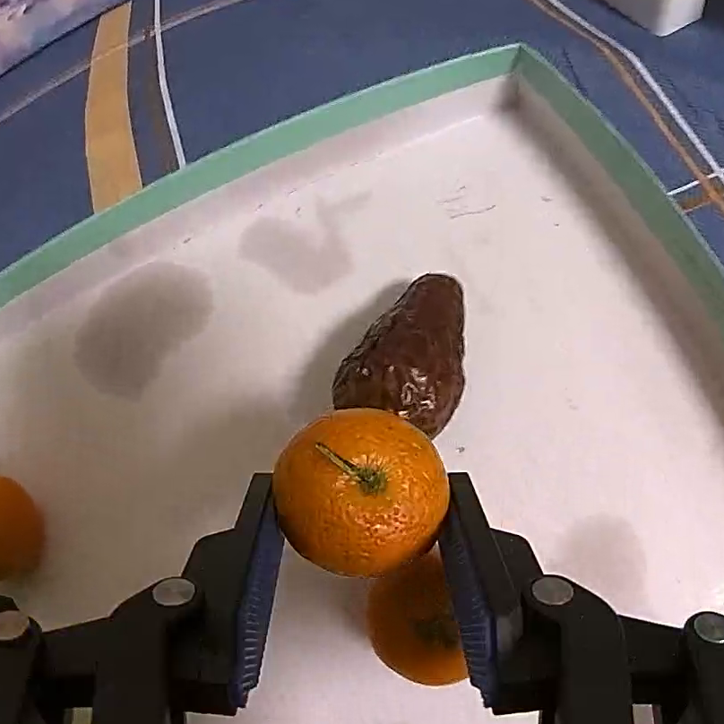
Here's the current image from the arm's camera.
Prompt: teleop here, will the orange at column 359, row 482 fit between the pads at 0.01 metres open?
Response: no

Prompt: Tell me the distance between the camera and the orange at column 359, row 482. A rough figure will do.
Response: Roughly 0.10 metres.

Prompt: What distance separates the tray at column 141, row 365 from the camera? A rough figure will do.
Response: The depth is 0.19 metres.

